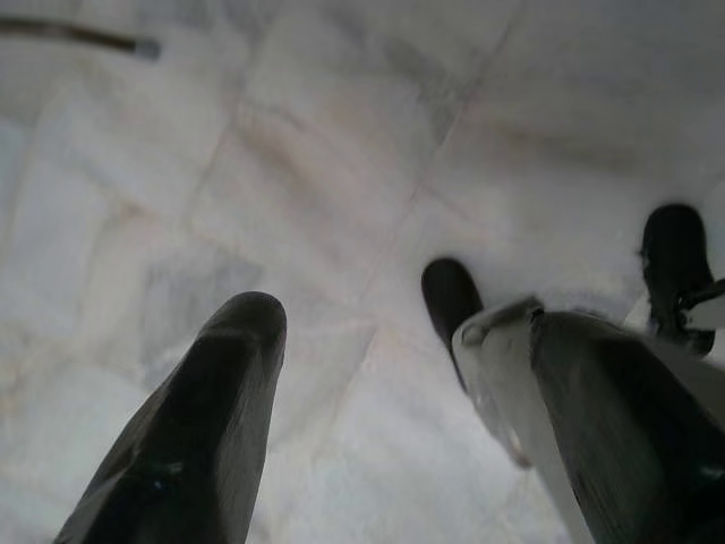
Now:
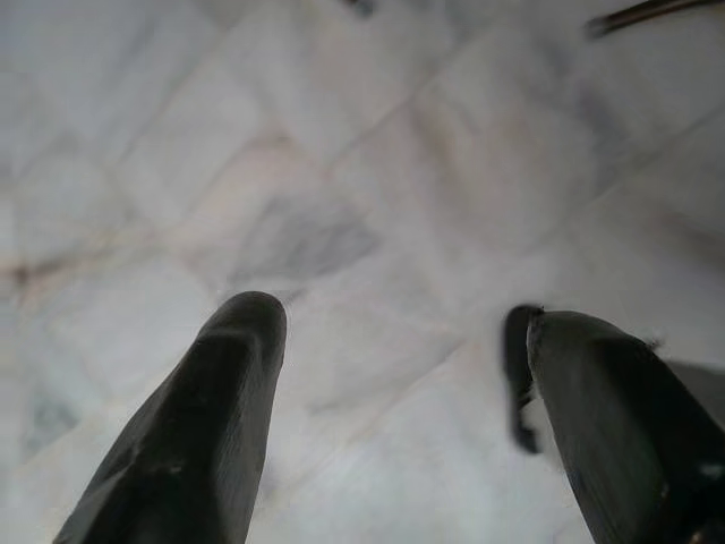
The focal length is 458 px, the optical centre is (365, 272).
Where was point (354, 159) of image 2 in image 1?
[204, 201]
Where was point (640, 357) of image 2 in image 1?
on the gripper
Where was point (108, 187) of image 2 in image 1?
out of view
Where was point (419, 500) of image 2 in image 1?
[397, 485]
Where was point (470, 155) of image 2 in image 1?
[309, 153]
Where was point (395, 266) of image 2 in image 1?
[285, 287]
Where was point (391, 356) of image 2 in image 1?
[317, 369]
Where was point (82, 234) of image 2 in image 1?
out of view
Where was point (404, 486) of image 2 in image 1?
[379, 479]
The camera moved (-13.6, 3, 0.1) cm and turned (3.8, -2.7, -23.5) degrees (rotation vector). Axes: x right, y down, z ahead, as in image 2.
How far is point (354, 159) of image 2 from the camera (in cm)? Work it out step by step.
Same point in image 1: (204, 201)
Lens distortion: small
With the camera's turn undone = (204, 201) rotated by (-3.8, 2.7, 23.5) degrees = (263, 179)
Shift in x = 263 − 354 = -91 px
Pixels from centre = 263 − 365 = -102 px
Depth = (focal length × move right − pixels from centre × move ahead) / shift = (458 × (-13.6) − (-102) × 0.1) / (-91) = (-6228.8 − (-10.2)) / (-91) = -6218.6 / (-91) = 68.3 cm
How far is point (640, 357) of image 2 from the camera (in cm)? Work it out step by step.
Same point in image 1: it moves with the camera, so can't triangulate
Estimated depth ≈ 7.2 cm
